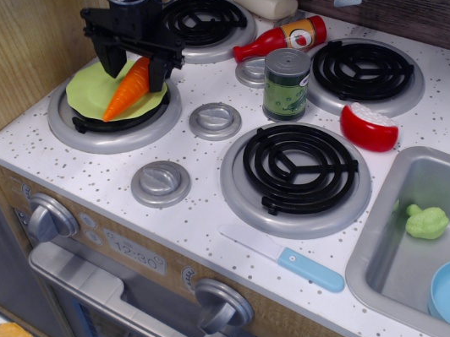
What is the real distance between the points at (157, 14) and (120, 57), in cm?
7.0
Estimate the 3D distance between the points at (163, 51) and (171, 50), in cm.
1.0
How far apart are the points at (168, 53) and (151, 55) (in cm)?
1.8
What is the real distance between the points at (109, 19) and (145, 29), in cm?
3.9
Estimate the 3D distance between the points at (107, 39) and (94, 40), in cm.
1.2
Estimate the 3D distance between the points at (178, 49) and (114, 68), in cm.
9.1
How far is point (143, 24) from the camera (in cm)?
45.3
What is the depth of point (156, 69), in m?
0.482
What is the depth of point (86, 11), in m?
0.476
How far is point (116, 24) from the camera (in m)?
0.456
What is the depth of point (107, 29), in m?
0.467
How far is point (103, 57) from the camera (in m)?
0.496
